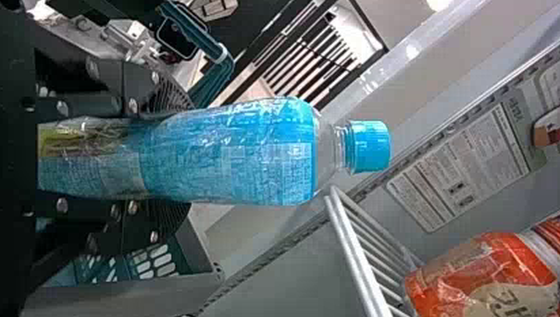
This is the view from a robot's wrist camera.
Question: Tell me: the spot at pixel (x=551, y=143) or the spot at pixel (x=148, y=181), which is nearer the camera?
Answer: the spot at pixel (x=148, y=181)

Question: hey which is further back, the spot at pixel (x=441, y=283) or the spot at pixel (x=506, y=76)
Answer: the spot at pixel (x=506, y=76)

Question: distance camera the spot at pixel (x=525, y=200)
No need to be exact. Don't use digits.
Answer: thirty-nine centimetres

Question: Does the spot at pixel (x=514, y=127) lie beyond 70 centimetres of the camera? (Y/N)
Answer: N

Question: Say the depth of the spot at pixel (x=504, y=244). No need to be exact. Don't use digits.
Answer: twenty-two centimetres

